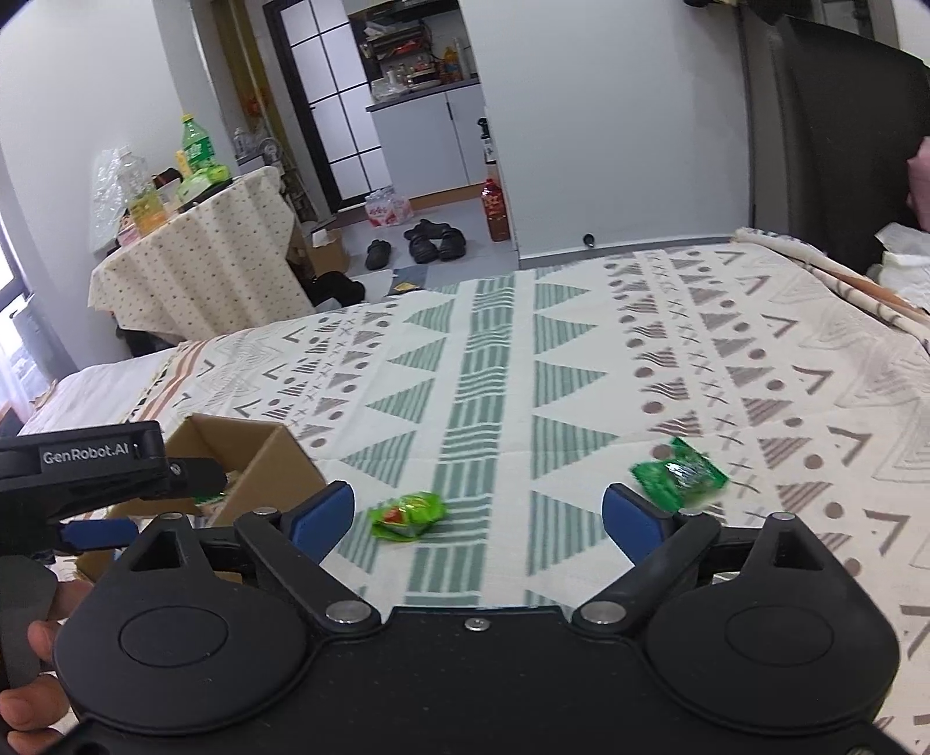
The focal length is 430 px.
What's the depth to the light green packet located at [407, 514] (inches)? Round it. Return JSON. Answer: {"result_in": 12}
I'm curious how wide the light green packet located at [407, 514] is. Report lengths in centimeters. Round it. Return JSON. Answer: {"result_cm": 3}
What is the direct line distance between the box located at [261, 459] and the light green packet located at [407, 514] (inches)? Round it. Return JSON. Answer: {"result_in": 4}
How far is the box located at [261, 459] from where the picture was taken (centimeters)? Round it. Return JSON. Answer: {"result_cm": 27}
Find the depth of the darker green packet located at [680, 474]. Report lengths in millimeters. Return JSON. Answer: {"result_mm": 265}
